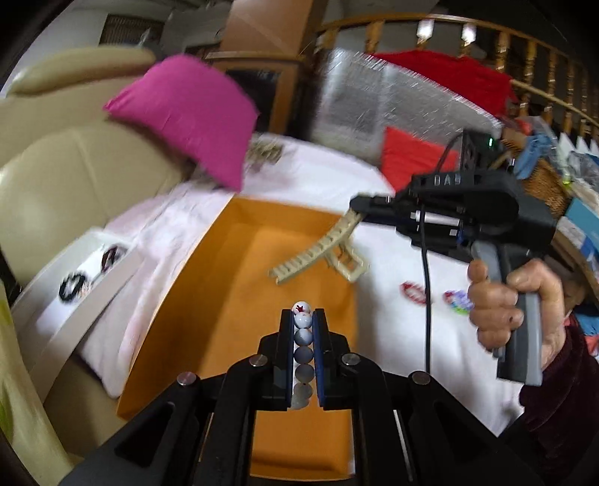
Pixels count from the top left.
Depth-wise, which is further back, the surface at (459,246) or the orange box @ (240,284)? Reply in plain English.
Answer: For the surface at (459,246) versus the orange box @ (240,284), the deeper object is the orange box @ (240,284).
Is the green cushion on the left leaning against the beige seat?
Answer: The cushion is pink, not green.
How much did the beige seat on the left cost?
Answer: I can't tell its price from a photo.
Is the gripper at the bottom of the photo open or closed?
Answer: It is mostly closed, with a column of pale round beads between its jaws.
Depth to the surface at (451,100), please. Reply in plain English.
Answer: The z-distance from the camera to the surface at (451,100) is 74.8 cm.
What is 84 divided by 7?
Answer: It's 12.
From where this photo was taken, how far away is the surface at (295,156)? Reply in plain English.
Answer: Seen from the camera, the surface at (295,156) lies at a depth of 68.1 cm.
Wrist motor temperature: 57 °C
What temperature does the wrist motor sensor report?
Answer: The wrist motor sensor reports 57 °C.
